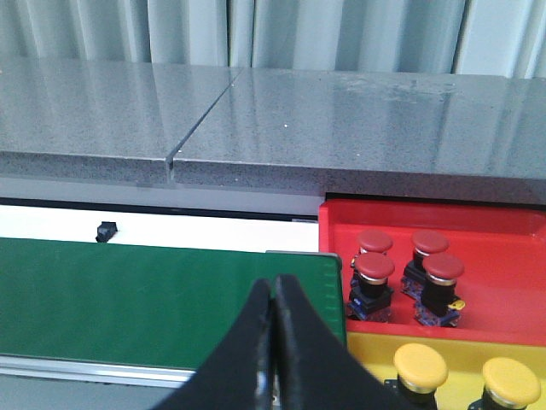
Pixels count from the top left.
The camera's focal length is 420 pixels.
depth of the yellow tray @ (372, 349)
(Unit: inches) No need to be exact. ~16in
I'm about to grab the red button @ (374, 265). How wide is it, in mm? ~37mm
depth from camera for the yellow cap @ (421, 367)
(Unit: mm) ~307mm
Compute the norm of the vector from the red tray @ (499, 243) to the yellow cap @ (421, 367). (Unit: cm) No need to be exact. ~34cm
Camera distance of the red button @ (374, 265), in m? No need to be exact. ~0.41m
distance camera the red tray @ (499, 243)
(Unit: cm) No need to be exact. ~57cm
